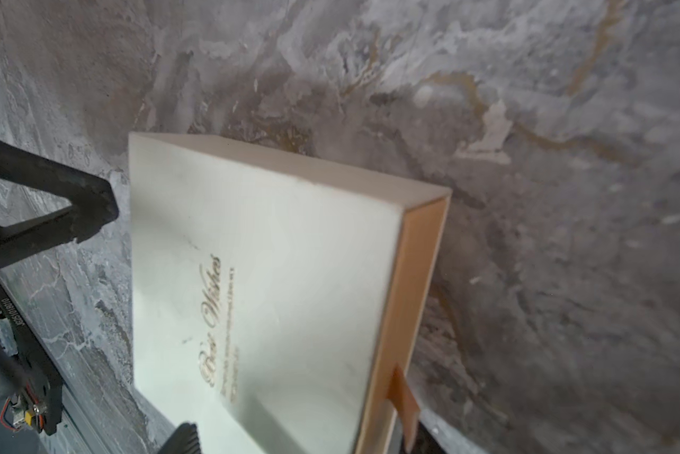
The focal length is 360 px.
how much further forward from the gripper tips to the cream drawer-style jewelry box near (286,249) 0.7 centimeters.
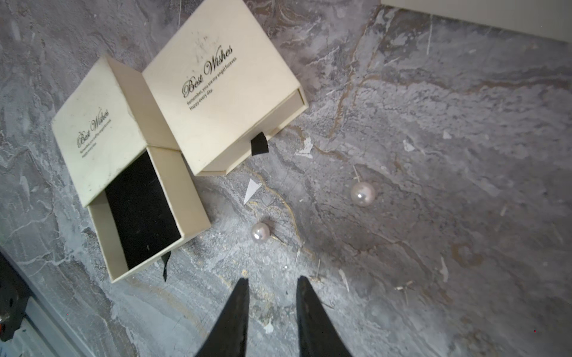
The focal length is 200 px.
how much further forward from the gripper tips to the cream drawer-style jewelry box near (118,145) 7.5 centimeters.
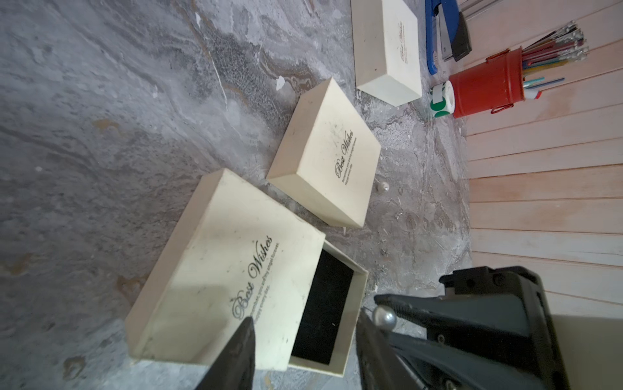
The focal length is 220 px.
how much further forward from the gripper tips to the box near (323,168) 7.8 centimeters.
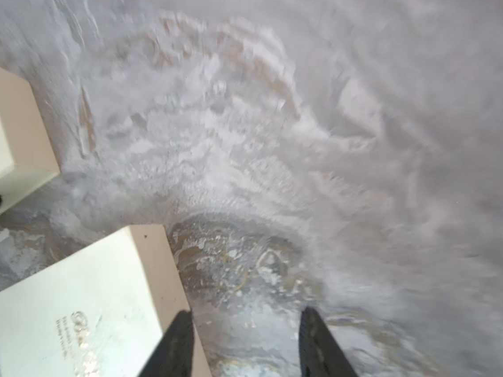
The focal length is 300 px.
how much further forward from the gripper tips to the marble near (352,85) 11.8 centimeters.
